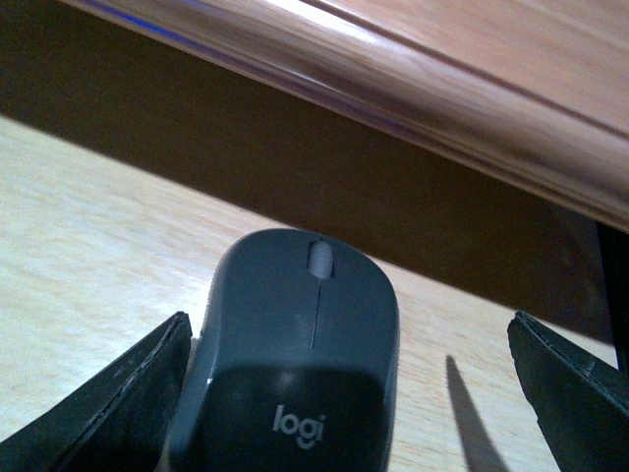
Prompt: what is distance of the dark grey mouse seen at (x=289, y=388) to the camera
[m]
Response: 0.086 meters.

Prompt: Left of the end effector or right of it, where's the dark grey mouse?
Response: Left.

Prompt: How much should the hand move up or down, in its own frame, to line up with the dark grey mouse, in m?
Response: 0.002 meters down.

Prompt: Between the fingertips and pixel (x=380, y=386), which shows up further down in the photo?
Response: Pixel (x=380, y=386).

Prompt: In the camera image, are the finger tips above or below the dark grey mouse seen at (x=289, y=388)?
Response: Above.

